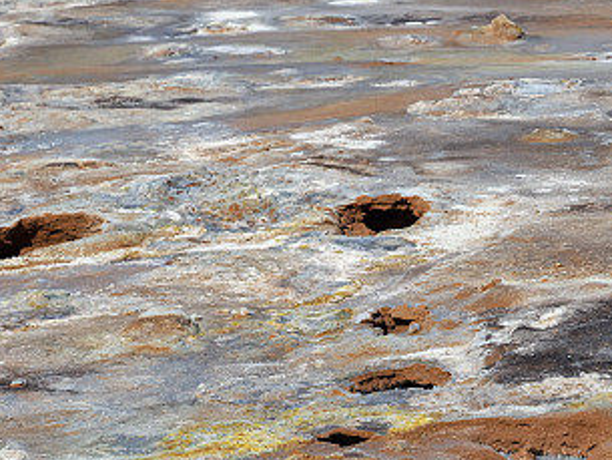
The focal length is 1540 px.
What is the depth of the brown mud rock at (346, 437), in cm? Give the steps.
Endpoints: (315, 434), (372, 439)
Real span ≈ 27.0 cm
Span in the image = √((372 - 315)² + (439 - 434)²) = 57 px
Depth = focal length · real span / span in the image = 1540 · 27.0 / 57 = 729.5 cm
